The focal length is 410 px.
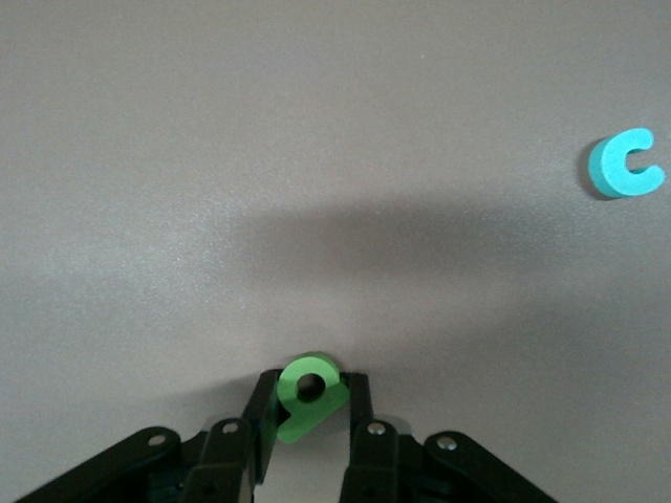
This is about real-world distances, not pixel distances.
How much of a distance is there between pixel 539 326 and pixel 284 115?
5.04 inches

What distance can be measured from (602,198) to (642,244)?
2.4cm

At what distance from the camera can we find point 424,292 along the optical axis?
0.516ft

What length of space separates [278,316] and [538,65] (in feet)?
0.457

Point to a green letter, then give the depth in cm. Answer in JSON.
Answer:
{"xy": [299, 417], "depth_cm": 15.1}

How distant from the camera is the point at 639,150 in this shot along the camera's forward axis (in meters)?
0.152

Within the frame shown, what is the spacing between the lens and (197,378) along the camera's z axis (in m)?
0.157

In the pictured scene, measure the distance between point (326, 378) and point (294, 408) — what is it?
0.016 m

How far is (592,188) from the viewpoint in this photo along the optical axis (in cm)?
15.7

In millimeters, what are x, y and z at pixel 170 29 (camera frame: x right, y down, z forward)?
(-64, -86, 153)

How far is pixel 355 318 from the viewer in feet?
0.516

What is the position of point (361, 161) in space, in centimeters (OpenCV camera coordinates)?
(0.9, -3.6, 15.5)

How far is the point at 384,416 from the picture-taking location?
6.26 inches

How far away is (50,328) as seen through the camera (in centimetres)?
15.6

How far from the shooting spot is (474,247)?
15.7 centimetres
